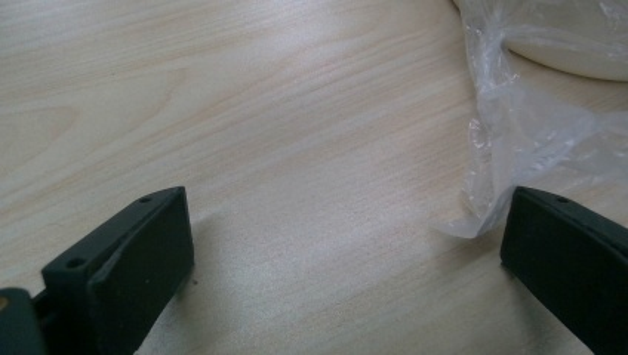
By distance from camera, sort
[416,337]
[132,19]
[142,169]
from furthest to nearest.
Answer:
1. [132,19]
2. [142,169]
3. [416,337]

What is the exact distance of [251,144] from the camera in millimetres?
130

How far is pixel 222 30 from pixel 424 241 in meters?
0.134

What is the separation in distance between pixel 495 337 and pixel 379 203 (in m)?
0.056

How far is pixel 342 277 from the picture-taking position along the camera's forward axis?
0.354ft

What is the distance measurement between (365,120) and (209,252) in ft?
0.262

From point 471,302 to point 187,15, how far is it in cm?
17.9

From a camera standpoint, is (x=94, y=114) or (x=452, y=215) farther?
(x=94, y=114)

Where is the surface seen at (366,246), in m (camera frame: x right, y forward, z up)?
(0.018, 0.113, -0.024)

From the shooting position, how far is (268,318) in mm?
102

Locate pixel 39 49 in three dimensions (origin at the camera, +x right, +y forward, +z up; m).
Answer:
(-0.130, 0.151, 0.061)

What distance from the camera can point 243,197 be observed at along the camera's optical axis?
0.394 ft

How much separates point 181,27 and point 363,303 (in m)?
0.152

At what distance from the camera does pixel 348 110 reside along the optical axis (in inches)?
5.42

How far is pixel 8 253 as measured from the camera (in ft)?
0.359

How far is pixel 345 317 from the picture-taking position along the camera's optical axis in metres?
0.103

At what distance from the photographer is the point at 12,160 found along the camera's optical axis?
0.125 metres

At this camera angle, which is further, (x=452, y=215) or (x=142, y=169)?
(x=142, y=169)

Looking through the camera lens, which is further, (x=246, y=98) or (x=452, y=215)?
(x=246, y=98)

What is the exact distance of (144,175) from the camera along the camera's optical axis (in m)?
0.123

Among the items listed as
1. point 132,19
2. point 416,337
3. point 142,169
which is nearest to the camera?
point 416,337

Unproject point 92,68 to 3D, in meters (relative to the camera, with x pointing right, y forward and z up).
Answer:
(-0.102, 0.146, 0.050)

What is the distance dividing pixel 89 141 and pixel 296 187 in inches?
3.42
